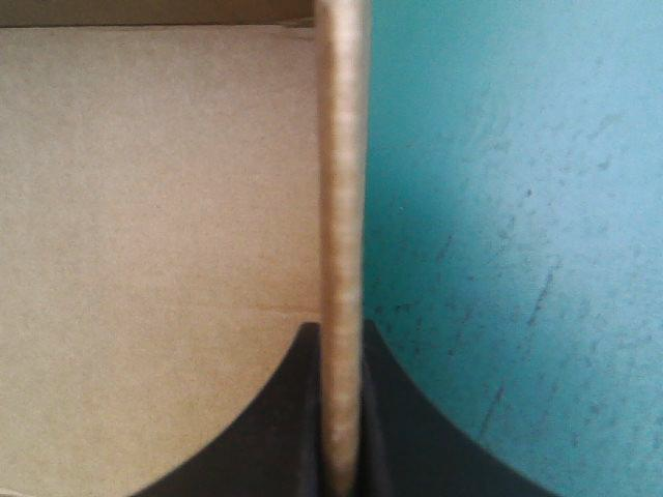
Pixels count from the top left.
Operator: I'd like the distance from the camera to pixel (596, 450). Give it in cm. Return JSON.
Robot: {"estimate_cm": 21.2}
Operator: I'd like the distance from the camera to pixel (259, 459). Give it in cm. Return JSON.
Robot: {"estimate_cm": 6.7}
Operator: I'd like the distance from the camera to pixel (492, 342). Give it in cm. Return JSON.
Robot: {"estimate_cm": 23.2}
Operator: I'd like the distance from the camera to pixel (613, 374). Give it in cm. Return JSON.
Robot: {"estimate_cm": 21.5}
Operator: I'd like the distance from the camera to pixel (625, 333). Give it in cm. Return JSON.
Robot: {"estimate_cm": 21.5}
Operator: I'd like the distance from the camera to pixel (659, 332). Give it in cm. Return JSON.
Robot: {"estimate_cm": 21.1}
